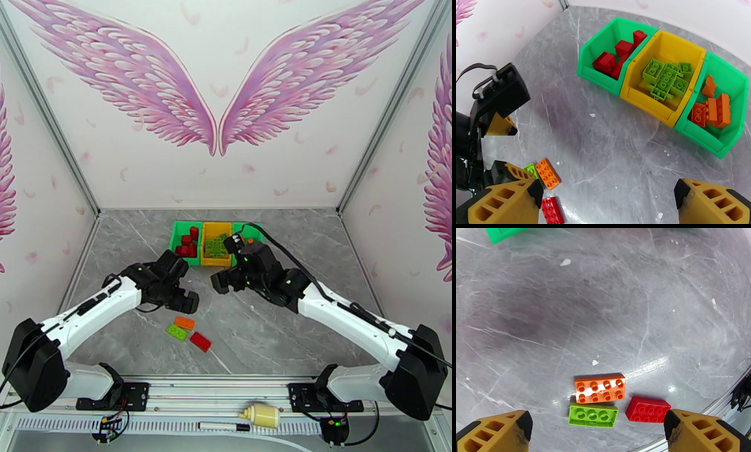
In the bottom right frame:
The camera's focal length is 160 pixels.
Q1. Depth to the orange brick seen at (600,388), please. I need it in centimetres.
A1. 18.7 centimetres.

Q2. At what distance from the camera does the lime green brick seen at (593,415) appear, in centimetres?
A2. 19.5 centimetres.

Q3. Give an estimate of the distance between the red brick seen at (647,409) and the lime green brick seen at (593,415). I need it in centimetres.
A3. 7.6 centimetres.

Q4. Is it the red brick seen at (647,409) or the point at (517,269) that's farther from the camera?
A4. The red brick seen at (647,409).

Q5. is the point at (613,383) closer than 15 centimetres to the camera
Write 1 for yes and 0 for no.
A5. 0

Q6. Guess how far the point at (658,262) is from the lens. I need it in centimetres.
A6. 18.0 centimetres.

